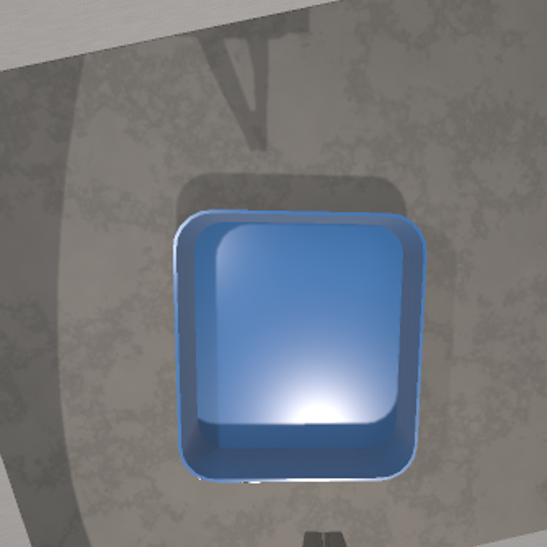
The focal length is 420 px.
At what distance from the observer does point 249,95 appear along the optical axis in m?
0.450

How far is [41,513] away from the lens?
462 mm

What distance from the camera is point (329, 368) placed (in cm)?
44.4

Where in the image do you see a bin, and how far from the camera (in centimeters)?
(297,345), 44.5 centimeters

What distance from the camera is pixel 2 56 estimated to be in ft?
4.354

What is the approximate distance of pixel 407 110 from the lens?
0.443 meters

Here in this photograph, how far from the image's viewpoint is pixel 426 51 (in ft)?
1.449

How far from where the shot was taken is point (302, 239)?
44.5 centimetres

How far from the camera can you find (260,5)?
4.245ft
